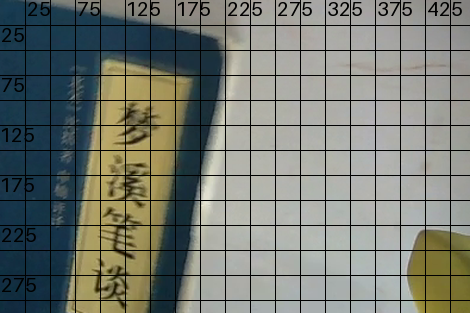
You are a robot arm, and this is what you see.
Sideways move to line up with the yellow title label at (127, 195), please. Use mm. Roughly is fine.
16 millimetres left.
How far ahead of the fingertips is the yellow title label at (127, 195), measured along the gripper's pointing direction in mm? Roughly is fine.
Approximately 51 millimetres.
